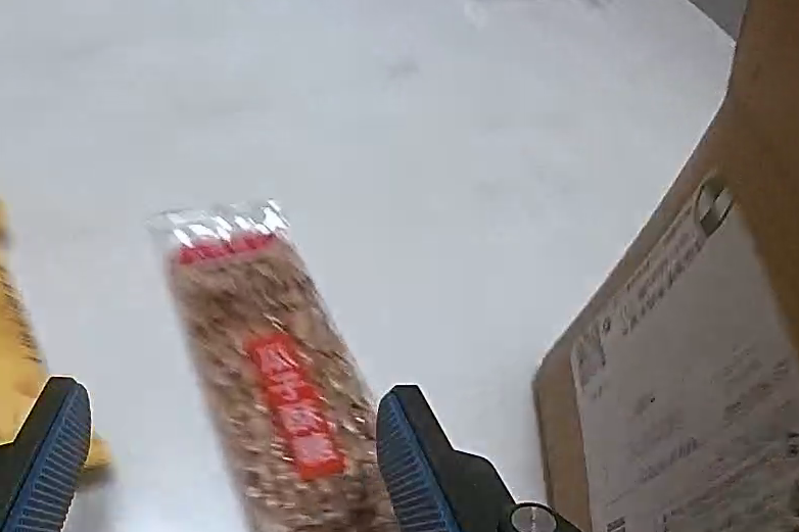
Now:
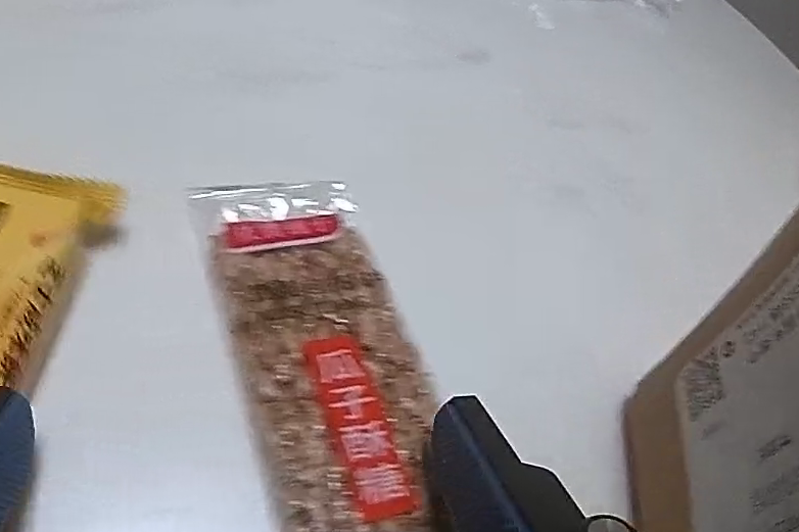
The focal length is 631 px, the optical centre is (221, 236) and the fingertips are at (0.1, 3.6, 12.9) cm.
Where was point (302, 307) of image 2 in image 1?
[245, 312]
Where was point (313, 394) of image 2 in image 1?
[256, 382]
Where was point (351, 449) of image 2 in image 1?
[290, 423]
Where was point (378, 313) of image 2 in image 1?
[309, 312]
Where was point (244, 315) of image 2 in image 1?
[197, 319]
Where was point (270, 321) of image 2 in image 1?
[218, 324]
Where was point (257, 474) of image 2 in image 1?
[214, 446]
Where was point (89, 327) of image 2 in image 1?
[70, 337]
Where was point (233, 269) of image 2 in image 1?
[186, 282]
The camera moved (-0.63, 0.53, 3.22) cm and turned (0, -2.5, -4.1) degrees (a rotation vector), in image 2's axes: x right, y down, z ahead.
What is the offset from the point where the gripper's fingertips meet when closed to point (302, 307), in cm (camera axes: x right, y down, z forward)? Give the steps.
Match in image 1: (245, 312)
Lens distortion: small
Corrected for the turn = (245, 312) rotated by (0, 2.5, 4.1) degrees = (267, 315)
Shift in x = 267 - 302 = -35 px
Pixels from centre = 267 - 221 = 46 px
Depth = (focal length × move right - pixels from centre × move ahead) / shift = (631 × (-0.63) - 46 × 3.22) / (-35) = (-397.53 - 148.12) / (-35) = -545.65 / (-35) = 15.6 cm
Right of the camera = (x - centre x) × depth / focal length = (302 - 221) × 15.6 / 631 = 2.0 cm
Down from the camera = (y - centre y) × depth / focal length = (307 - 236) × 15.6 / 631 = 1.8 cm
Offset = (right, down, depth) - fingertips = (2.0, 1.8, 15.6) - (0.1, 3.6, 12.9) = (1.9, -1.8, 2.7) cm
If I closed now, would that point be between the fingertips? no
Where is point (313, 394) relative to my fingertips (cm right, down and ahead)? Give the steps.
Match in image 1: (256, 382)
Lens distortion: small
Corrected for the turn = (256, 382) rotated by (0, 2.5, 4.1) degrees = (273, 386)
Shift in x = 273 - 313 = -40 px
Pixels from centre = 273 - 221 = 52 px
Depth = (focal length × move right - pixels from centre × move ahead) / shift = (631 × (-0.63) - 52 × 3.22) / (-40) = (-397.53 - 167.44) / (-40) = -564.97 / (-40) = 14.1 cm
Right of the camera ≈ 2.1 cm
Down from the camera ≈ 3.7 cm
Offset = (right, down, depth) - fingertips = (2.1, 3.7, 14.1) - (0.1, 3.6, 12.9) = (2.0, 0.1, 1.2) cm
If I closed now, would that point be between the fingertips? maybe
